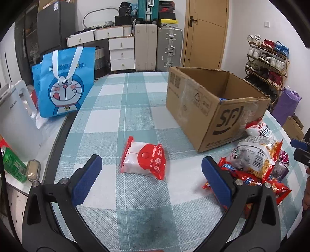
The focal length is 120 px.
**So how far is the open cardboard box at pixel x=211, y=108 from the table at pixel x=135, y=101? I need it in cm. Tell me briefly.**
Just about 23.1 cm.

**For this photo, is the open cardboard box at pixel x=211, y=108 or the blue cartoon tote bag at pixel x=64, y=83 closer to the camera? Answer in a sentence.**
The open cardboard box is in front.

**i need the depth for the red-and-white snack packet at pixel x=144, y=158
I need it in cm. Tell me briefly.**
Close to 17.2 cm.

